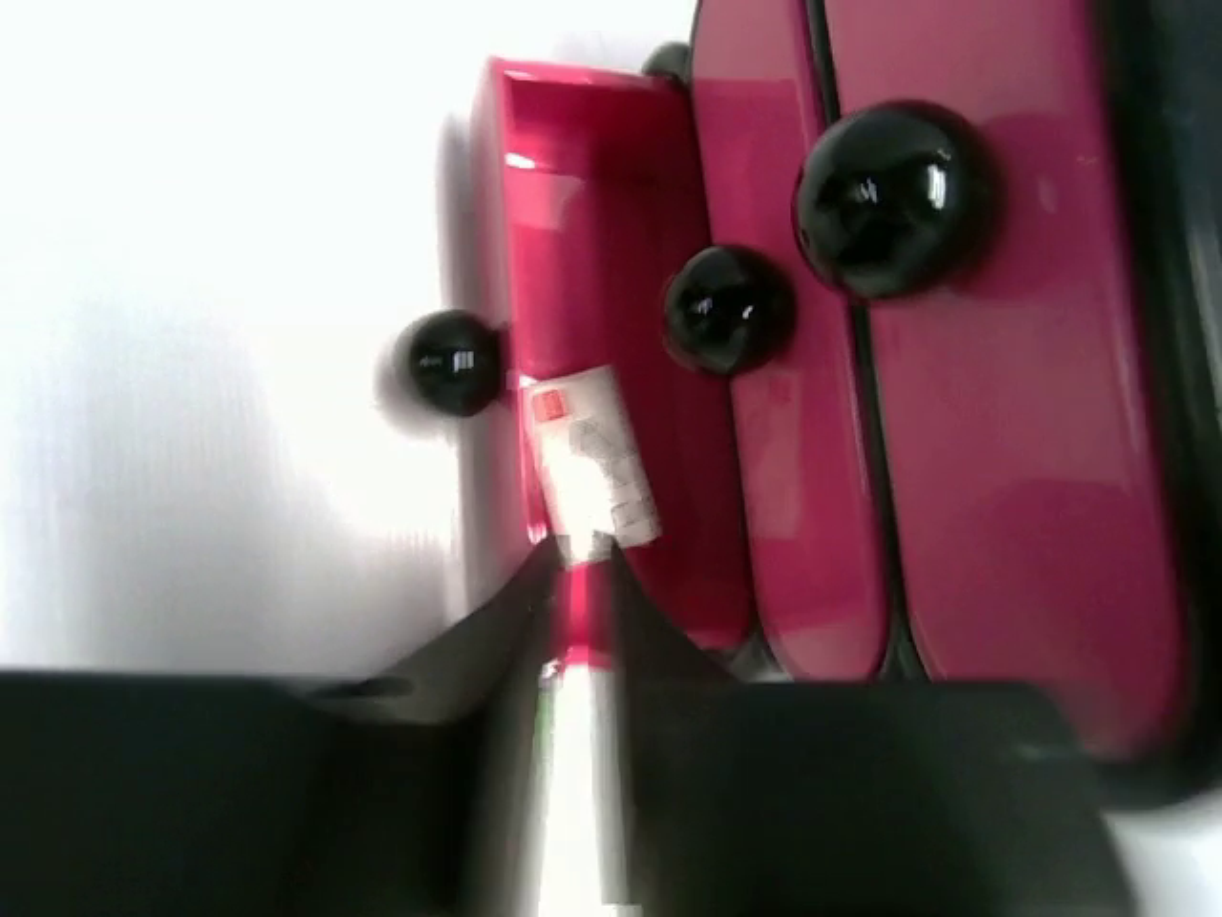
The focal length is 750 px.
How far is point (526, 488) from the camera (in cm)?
19.1
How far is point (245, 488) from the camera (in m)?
0.222
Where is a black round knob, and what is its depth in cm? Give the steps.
Location: (898, 190)
Edges: (852, 114), (935, 282)
Span in the image = √((935 - 852)² + (282 - 114)²) = 187 px
Physical span ≈ 2.9 cm
Depth = focal length · physical span / span in the image = 750 · 2.9 / 187 = 11.6 cm
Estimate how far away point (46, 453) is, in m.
0.207
